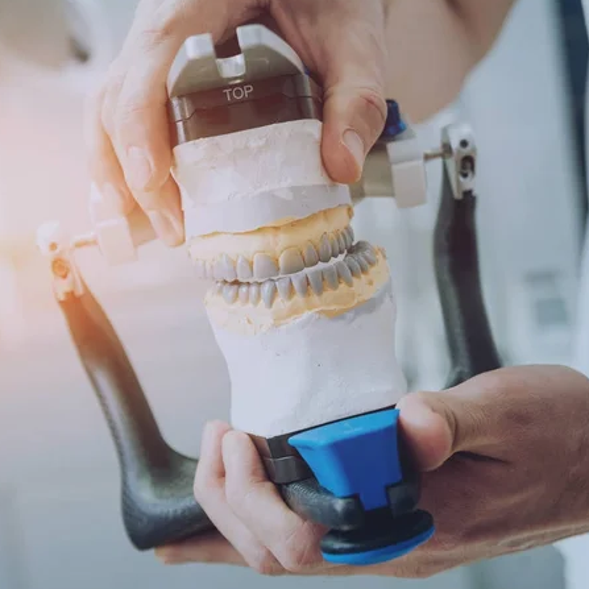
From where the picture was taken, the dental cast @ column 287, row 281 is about 41.4 cm away.
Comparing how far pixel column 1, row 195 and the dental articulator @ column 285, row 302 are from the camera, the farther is pixel column 1, row 195.
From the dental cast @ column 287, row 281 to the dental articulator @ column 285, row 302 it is 0.7 cm.
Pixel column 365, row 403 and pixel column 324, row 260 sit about 5.2 cm from each other.
